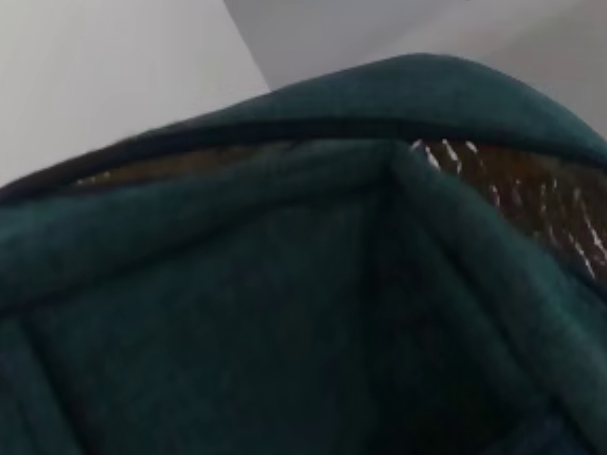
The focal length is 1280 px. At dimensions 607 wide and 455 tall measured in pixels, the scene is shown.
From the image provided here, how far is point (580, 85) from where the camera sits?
1.640 m

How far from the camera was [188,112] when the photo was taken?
26.78 inches

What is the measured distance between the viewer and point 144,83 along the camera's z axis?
0.641 m

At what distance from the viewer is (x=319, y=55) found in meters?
1.283

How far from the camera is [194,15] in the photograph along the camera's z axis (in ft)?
2.544

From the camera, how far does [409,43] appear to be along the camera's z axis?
4.627ft

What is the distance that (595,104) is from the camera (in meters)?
1.640
